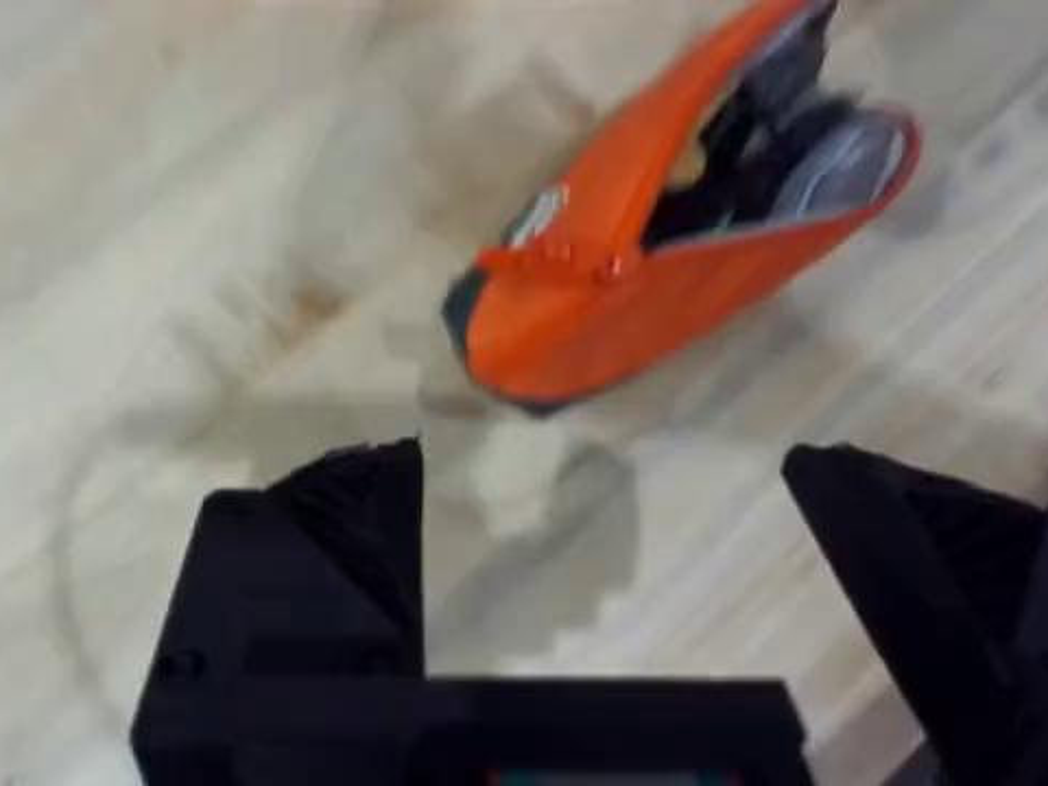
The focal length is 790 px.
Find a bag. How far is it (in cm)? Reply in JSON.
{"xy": [649, 260], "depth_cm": 30.8}
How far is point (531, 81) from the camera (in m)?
0.410
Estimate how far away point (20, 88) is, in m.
0.372
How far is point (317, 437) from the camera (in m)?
0.381
